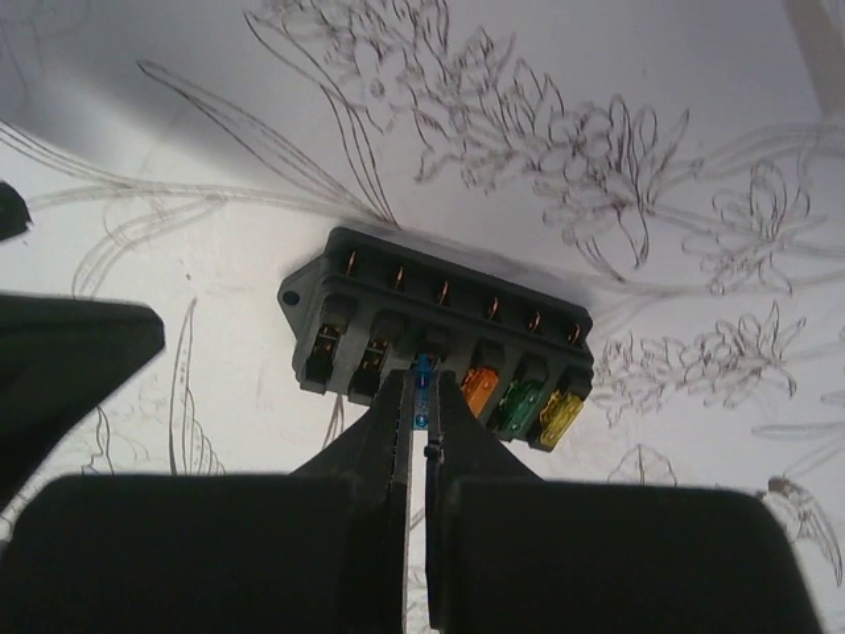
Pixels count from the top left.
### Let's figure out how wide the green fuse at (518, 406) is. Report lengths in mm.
12 mm

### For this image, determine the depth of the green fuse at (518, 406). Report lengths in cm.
17.1 cm

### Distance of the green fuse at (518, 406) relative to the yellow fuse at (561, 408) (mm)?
15 mm

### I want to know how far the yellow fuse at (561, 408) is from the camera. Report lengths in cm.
17.4 cm

